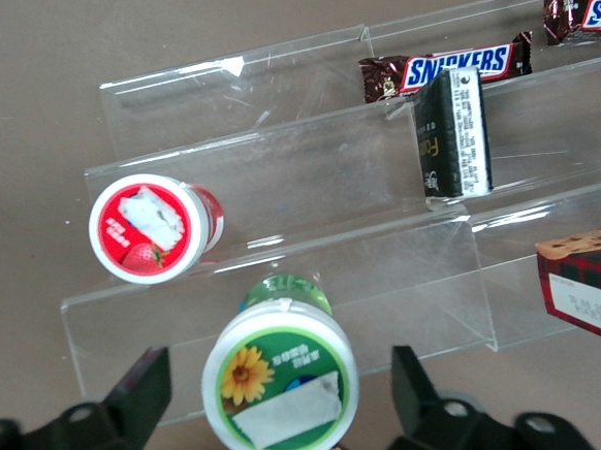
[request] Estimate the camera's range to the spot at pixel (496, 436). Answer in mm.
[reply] 95 millimetres.
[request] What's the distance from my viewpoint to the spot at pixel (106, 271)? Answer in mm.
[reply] 368 millimetres.
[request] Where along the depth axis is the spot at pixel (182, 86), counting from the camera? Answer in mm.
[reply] 360 millimetres.
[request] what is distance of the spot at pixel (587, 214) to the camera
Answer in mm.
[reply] 222 millimetres.
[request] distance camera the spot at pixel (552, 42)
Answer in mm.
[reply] 325 millimetres.
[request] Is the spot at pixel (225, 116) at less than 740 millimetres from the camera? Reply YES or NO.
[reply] YES.
